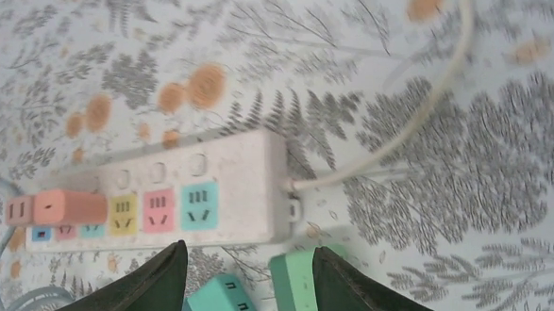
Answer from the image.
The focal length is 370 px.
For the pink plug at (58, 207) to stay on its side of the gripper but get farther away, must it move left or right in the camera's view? left
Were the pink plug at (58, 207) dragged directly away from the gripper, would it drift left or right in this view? left
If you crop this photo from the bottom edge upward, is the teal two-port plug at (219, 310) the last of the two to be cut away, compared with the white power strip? no
